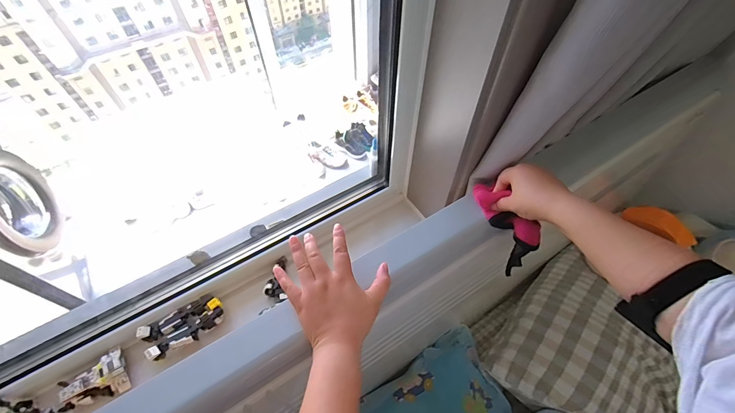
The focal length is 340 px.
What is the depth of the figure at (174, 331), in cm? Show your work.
Endpoints: (144, 351), (224, 313)
Actual span ≈ 15.3 cm
Apparent span = sqrt((224 - 144)^2 + (351 - 313)^2) = 89 px
Depth = focal length * actual span / apparent span = 340 * 15.3 / 89 = 58.4 cm
